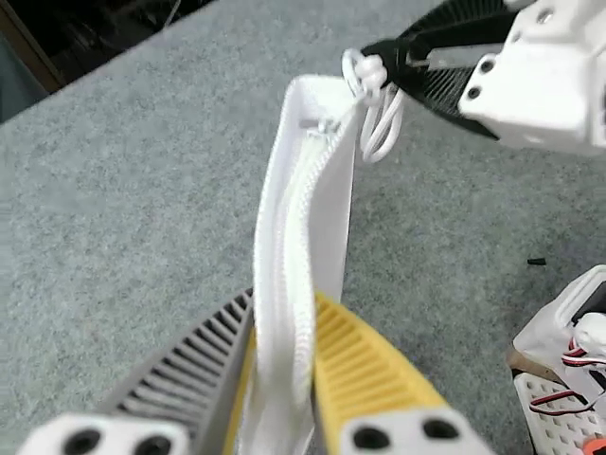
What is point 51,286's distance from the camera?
0.382 meters

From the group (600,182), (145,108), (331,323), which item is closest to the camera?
(331,323)

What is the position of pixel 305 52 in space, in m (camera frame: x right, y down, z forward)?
(0.014, -0.195, 0.499)

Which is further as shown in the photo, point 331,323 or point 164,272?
point 164,272

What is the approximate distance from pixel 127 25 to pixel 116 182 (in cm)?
130.7

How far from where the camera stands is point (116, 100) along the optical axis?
19.08 inches

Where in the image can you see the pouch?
[317,218]

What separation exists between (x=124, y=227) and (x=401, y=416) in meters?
0.376

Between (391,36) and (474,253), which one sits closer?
(474,253)

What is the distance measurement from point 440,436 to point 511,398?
286 mm

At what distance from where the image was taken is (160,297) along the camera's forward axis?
369 millimetres

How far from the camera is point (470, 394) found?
31.7 cm

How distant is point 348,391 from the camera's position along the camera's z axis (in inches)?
3.36

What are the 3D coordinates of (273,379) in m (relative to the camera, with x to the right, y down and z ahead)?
(-0.005, 0.038, 0.104)

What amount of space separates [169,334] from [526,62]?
0.308m

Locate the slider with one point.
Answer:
(327, 128)

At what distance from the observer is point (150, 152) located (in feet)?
1.464

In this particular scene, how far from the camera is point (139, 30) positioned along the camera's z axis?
5.017ft

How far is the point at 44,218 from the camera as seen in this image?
41.6 centimetres
